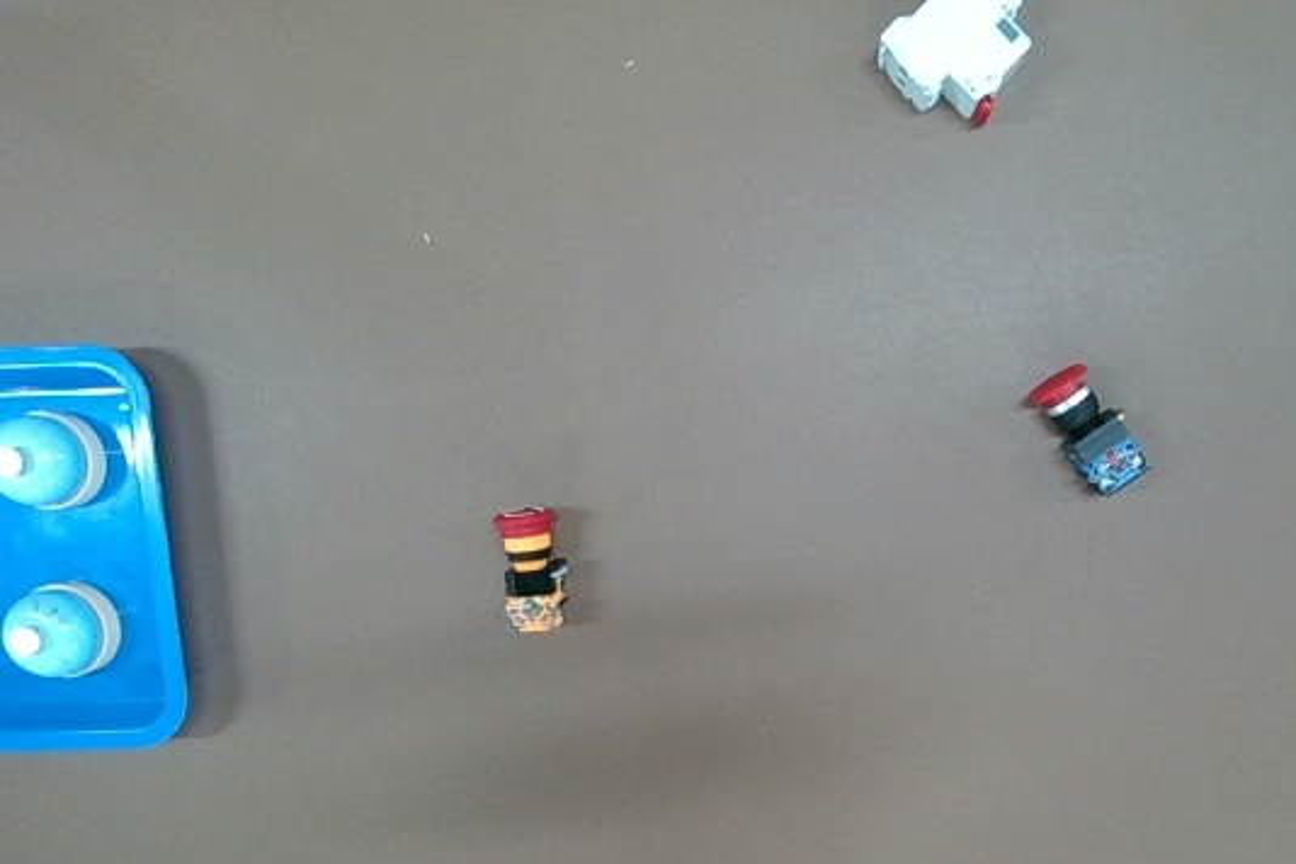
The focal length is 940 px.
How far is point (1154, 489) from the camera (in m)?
0.597
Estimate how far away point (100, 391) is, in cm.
61.2
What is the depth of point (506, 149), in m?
0.584
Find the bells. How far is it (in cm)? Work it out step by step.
Location: (49, 459)
Opposite edges: (54, 411), (54, 508)
Size in the image = 508 − 411 = 97 px
Physical size ≈ 6.2 cm
Depth = focal length × physical size ÷ size in the image = 940 × 6.2 ÷ 97 = 60.1 cm
